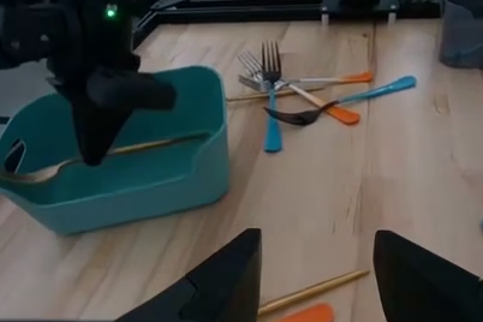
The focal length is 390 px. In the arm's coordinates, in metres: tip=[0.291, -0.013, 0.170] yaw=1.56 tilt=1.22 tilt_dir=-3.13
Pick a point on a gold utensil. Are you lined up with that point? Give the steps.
Gold utensil: at (322, 287)
Where the gripper would land if it went straight down: below the image
Gap right in the image ≈ 0.003 m
Gap up in the image ≈ 0.103 m
Image right, in the arm's axes = (cos(yaw), sin(yaw)) = (cos(1.56), sin(1.56)) = (0.011, 1.000)
Image up, in the arm's axes = (-sin(yaw), cos(yaw)) = (-1.000, 0.011)
Move = gap right * image right + gap up * image up = 0.003 * (0.011, 1.000) + 0.103 * (-1.000, 0.011) = (-0.103, 0.004) m
Goal = tip + move = (0.291, -0.013) + (-0.103, 0.004) = (0.188, -0.009) m
Distance to move = sqrt((-0.103)^2 + 0.004^2) = 0.103 m
Lined up (within 0.02 m)? 0.103 >= 0.02, so no
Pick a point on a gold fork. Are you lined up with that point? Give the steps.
Gold fork: at (34, 178)
Where the gripper would land if it went straight down: below the image
Gap right in the image ≈ -0.241 m
Gap up in the image ≈ 0.188 m
Image right, in the arm's axes = (cos(yaw), sin(yaw)) = (cos(1.56), sin(1.56)) = (0.011, 1.000)
Image up, in the arm's axes = (-sin(yaw), cos(yaw)) = (-1.000, 0.011)
Move = gap right * image right + gap up * image up = -0.241 * (0.011, 1.000) + 0.188 * (-1.000, 0.011) = (-0.191, -0.239) m
Goal = tip + move = (0.291, -0.013) + (-0.191, -0.239) = (0.100, -0.252) m
Distance to move = sqrt((-0.191)^2 + (-0.239)^2) = 0.306 m
Lined up (within 0.02 m)? 0.306 >= 0.02, so no
